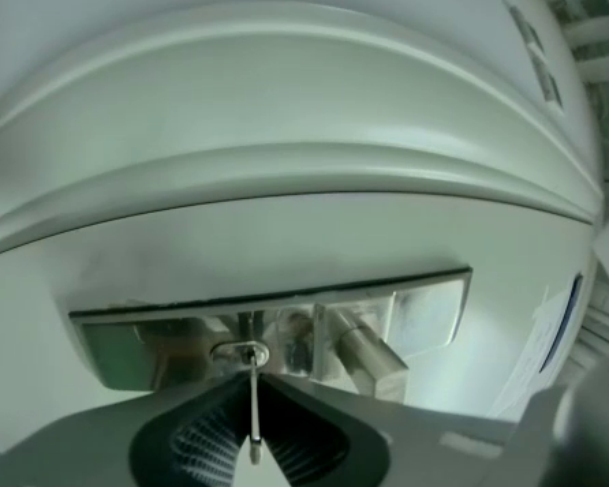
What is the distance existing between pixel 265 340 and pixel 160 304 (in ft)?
0.227

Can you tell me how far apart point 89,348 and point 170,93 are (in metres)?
0.173

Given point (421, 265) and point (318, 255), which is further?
point (421, 265)

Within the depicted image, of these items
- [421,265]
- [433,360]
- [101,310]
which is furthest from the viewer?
[433,360]

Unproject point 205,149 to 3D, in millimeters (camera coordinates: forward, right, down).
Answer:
(98, -49, -52)

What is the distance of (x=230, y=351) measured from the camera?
110 millimetres

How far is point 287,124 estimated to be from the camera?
0.105 meters

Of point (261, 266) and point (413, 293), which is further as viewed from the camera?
point (413, 293)

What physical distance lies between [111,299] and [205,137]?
4.52 inches

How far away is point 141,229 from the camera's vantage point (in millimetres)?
93

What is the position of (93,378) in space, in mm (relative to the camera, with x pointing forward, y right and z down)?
(87, -165, 105)

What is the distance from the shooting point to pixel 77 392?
0.265ft

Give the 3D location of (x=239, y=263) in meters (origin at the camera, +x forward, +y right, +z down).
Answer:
(0.111, -0.036, 0.011)

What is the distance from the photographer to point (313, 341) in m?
0.120

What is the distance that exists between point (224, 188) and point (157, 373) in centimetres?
12.9

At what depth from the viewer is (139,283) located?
0.313ft

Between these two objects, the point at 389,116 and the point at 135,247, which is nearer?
the point at 135,247

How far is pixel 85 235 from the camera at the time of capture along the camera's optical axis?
0.267 ft

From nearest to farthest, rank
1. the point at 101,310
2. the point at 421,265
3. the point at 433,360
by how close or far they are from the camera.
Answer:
the point at 101,310 → the point at 421,265 → the point at 433,360

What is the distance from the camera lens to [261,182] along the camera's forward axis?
0.110 m

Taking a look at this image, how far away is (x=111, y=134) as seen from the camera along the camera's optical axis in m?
0.079

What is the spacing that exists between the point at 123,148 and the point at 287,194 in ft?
0.319

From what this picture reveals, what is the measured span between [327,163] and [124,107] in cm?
11.7
